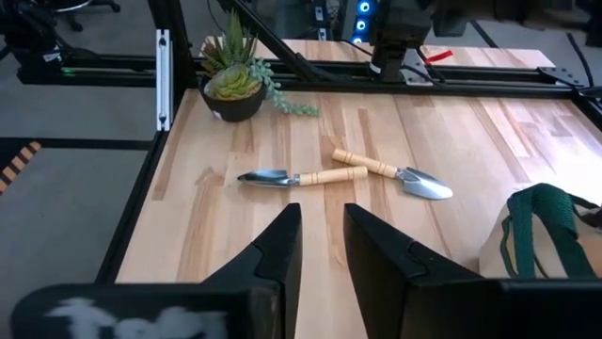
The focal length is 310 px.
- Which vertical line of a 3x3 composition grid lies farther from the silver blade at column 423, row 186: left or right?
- left
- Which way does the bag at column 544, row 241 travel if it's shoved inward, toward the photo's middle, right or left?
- left
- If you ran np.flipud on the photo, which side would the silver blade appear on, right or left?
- right
